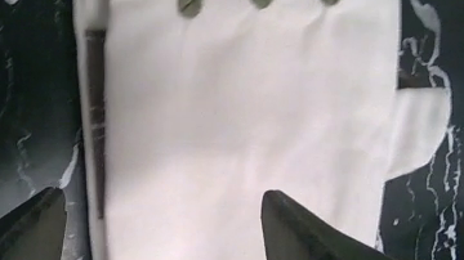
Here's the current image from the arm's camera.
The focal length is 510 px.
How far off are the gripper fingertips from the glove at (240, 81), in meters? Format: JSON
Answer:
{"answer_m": 0.09}
